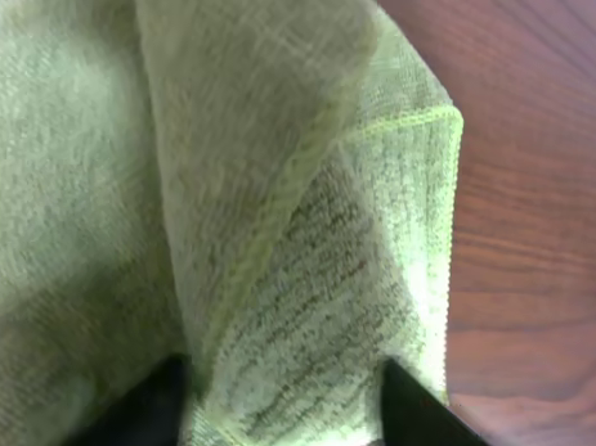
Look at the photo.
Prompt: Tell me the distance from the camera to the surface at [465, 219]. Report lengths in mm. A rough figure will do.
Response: About 184mm

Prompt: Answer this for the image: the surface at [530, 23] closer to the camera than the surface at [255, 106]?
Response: No

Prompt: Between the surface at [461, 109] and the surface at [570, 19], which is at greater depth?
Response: The surface at [570, 19]

